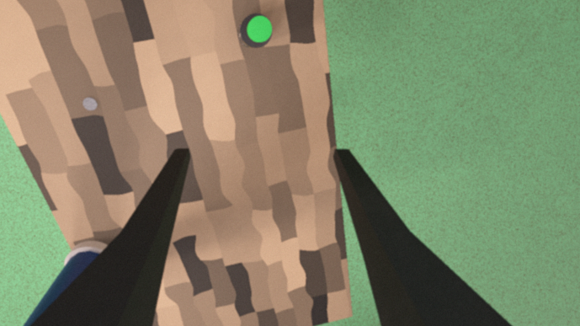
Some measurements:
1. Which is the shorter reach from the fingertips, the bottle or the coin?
The bottle
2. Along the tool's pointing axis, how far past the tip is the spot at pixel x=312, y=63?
~365 mm
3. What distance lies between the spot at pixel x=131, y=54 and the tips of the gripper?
~398 mm
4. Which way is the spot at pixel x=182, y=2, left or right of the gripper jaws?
Left
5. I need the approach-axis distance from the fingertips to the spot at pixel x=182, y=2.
~371 mm
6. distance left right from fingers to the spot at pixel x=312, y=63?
97 mm to the right
